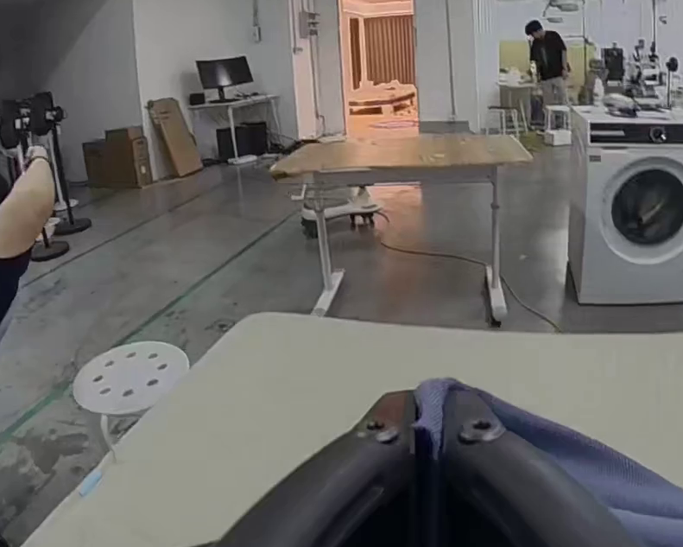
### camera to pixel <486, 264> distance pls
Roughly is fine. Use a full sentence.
Looking through the camera, pixel <486, 264> is about 252 cm away.

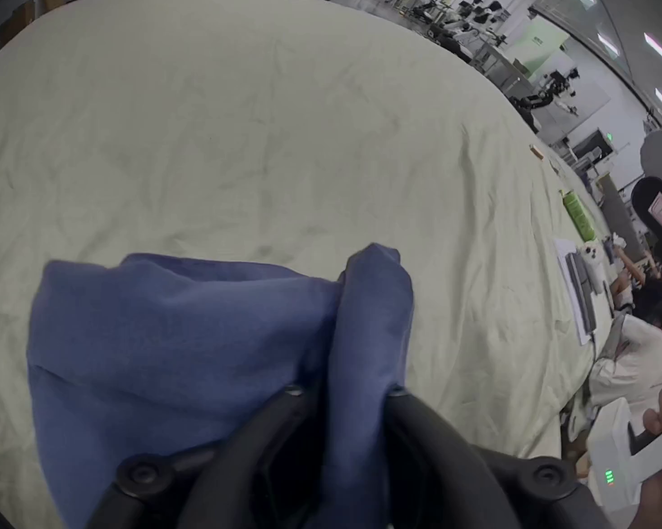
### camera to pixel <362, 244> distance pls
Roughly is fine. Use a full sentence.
Looking through the camera, pixel <362, 244> is about 19 cm away.

